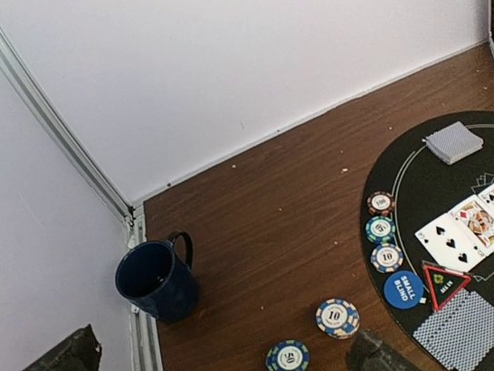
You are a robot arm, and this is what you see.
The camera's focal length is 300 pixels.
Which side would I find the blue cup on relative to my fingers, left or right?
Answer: Left
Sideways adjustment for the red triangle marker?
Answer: Right 256 millimetres
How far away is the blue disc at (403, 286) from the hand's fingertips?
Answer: 299 millimetres
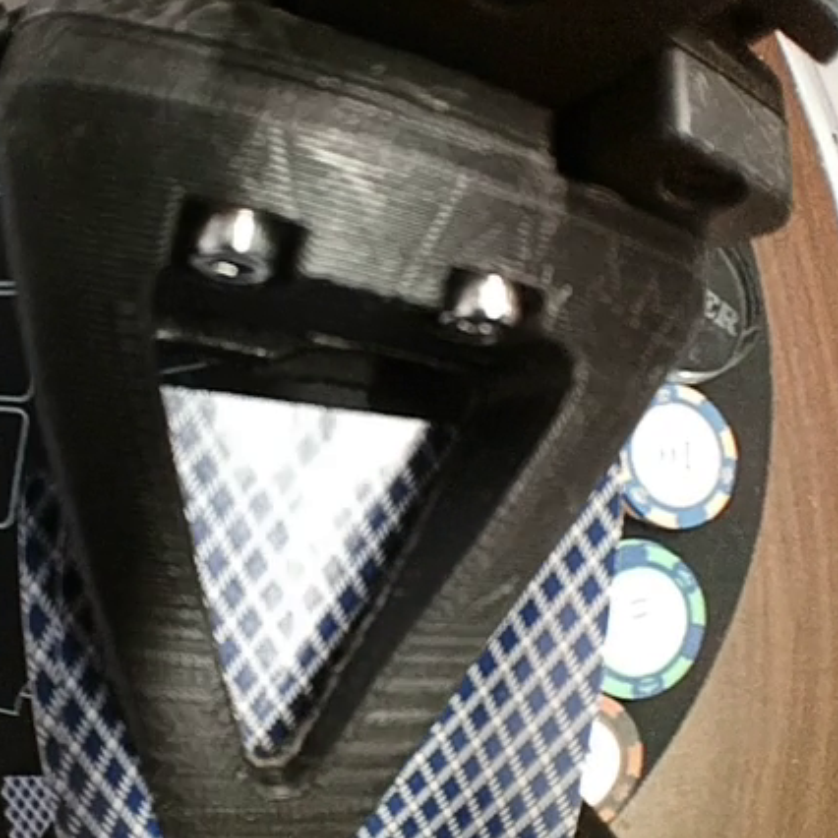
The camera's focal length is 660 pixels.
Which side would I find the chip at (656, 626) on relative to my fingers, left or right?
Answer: Right
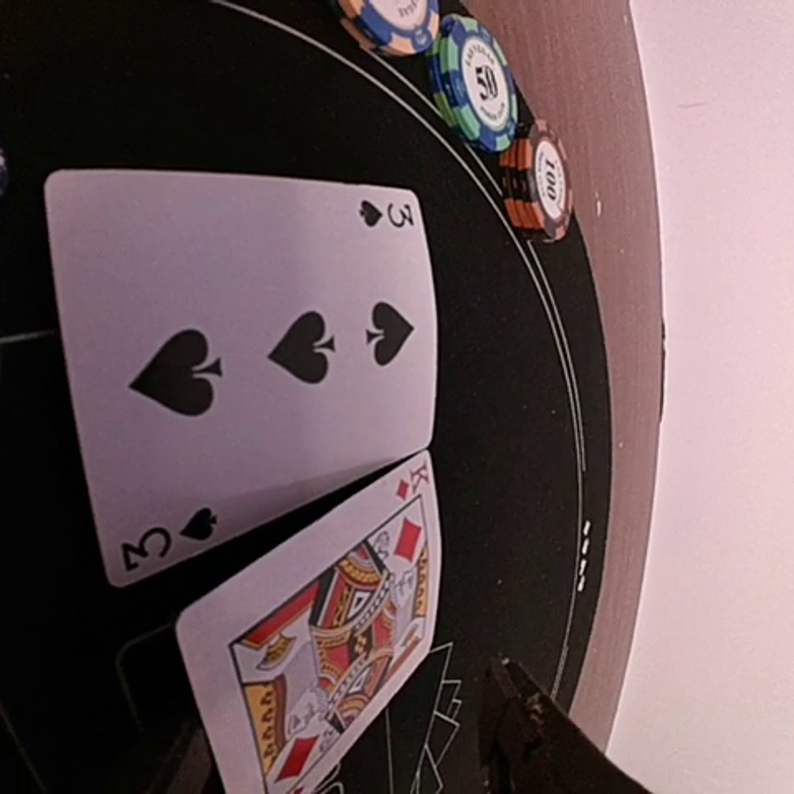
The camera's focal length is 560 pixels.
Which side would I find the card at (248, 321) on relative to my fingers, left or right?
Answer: Left
